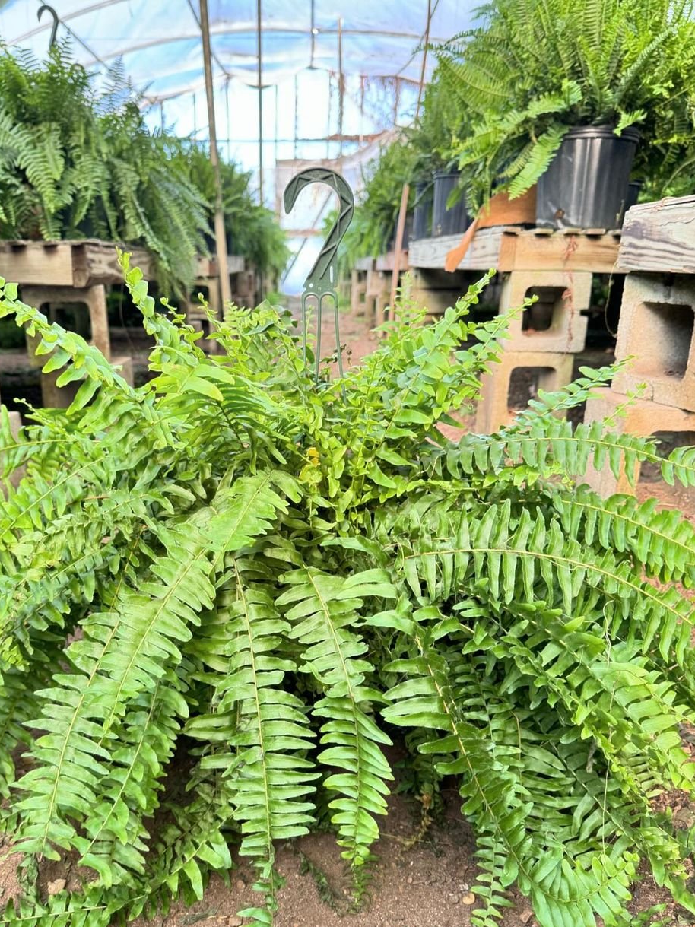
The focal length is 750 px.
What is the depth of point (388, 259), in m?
7.05
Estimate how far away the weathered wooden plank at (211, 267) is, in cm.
588.1
